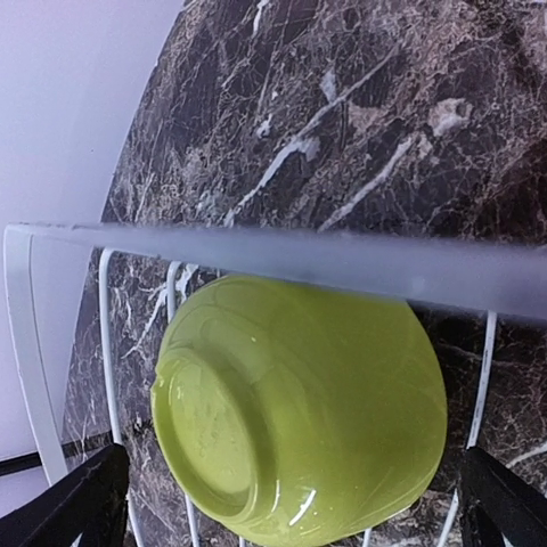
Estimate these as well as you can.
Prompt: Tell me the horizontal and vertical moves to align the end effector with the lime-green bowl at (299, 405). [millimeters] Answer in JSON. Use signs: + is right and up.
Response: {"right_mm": 1, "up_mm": 20}

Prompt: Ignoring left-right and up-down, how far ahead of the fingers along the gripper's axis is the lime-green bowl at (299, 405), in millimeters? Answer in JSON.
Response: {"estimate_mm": 6}

